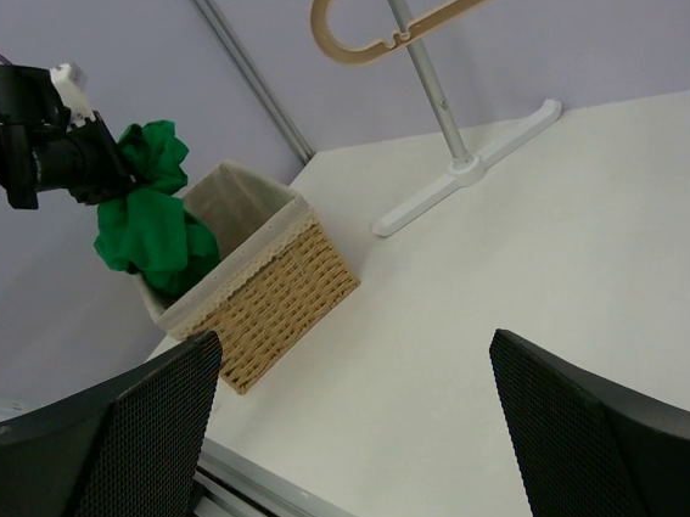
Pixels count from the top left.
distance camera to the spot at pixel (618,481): 7.4 cm
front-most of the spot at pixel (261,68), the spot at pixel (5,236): The spot at pixel (5,236)
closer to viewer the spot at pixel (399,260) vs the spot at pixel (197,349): The spot at pixel (197,349)
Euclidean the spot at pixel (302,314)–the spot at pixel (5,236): 50.3 cm
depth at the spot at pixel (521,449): 12.0 cm
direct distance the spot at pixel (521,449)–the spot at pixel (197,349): 8.9 cm
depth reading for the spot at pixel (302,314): 70.4 cm
